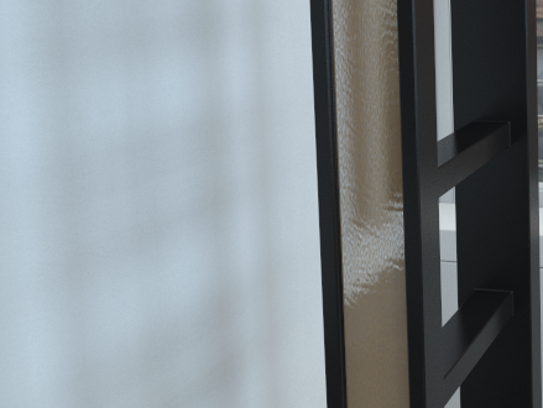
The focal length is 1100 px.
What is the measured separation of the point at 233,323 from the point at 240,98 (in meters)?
0.39

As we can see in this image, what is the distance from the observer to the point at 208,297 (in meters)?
1.88

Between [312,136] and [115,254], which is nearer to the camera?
[115,254]

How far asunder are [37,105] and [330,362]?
0.51 metres

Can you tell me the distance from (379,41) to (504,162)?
0.57m

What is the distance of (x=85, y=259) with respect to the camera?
1560 mm

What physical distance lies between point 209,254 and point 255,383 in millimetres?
314

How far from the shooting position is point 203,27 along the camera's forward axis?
5.93ft

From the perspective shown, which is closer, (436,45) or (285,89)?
(285,89)

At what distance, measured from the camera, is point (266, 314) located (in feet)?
6.83

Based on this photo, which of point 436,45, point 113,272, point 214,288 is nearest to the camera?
point 113,272

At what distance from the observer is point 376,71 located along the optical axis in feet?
3.85

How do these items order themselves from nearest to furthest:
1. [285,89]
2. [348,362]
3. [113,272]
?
1. [348,362]
2. [113,272]
3. [285,89]

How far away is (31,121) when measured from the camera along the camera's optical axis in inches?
56.5

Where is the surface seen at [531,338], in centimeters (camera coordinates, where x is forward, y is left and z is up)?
(171, -41, -21)

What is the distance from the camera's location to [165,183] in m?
1.73

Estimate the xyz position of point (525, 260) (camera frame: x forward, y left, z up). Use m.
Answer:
(1.68, -0.39, -0.09)

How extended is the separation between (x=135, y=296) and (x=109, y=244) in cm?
11

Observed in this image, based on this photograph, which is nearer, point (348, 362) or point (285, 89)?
point (348, 362)

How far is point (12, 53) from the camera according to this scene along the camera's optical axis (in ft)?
4.57

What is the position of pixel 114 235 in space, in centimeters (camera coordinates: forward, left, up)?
(162, 22, -4)

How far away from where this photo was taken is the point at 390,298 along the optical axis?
1224 millimetres

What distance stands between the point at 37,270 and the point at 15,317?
7 cm
